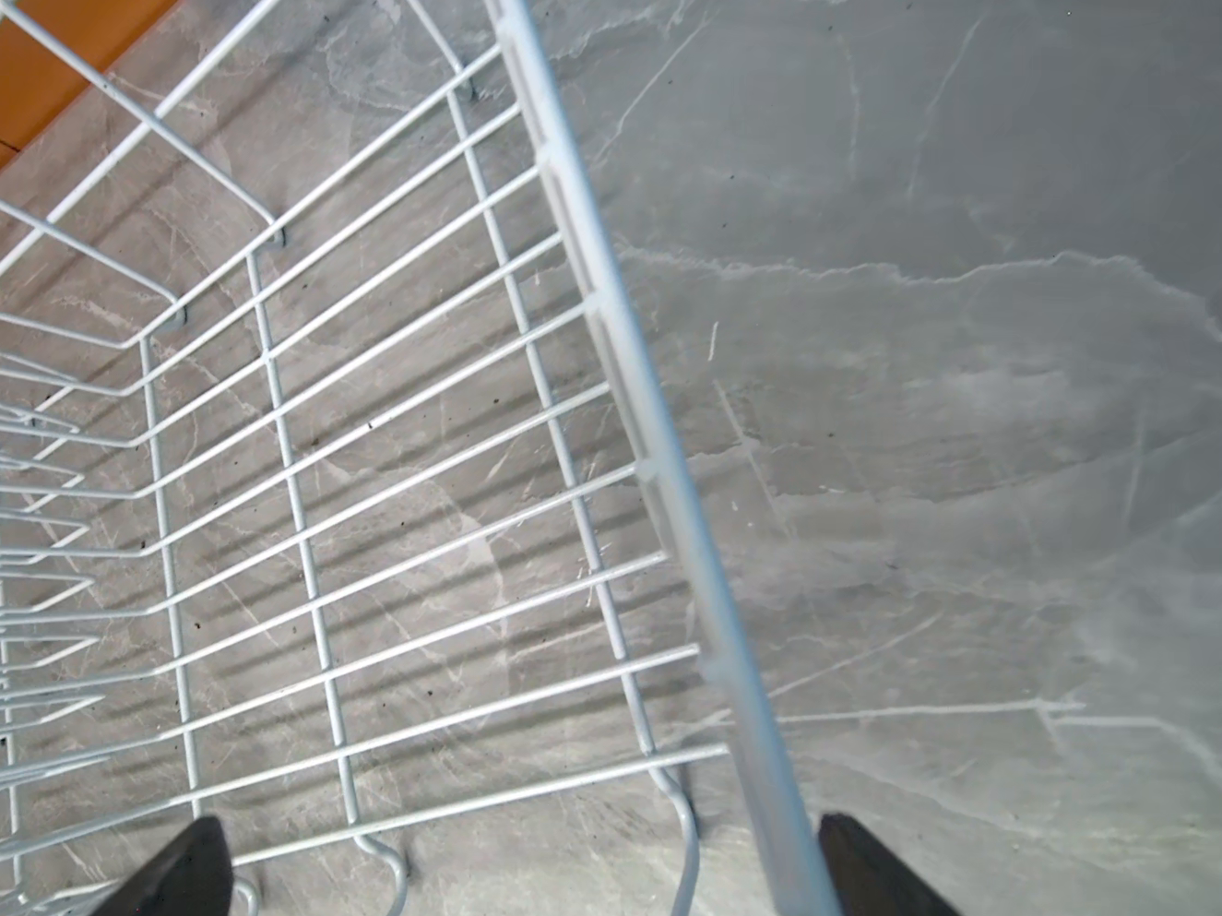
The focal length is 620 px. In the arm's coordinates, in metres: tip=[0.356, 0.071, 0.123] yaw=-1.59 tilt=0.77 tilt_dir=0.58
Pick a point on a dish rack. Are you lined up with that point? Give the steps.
Dish rack: at (162, 481)
Spot straight below the gripper: (686, 715)
Offset right in the picture ≈ -0.264 m
Offset up in the picture ≈ 0.088 m
Picture right, in the arm's axes = (cos(yaw), sin(yaw)) = (cos(-1.59), sin(-1.59)) = (-0.019, -1.000)
Picture up, in the arm's axes = (-sin(yaw), cos(yaw)) = (1.000, -0.019)
Move = offset right * picture right + offset up * picture up = -0.264 * (-0.019, -1.000) + 0.088 * (1.000, -0.019) = (0.093, 0.262) m
New position = tip + move = (0.356, 0.071) + (0.093, 0.262) = (0.449, 0.333) m
Length of the move = sqrt(0.093^2 + 0.262^2) = 0.278 m
Lined up (within 0.02 m)? 0.278 >= 0.02, so no
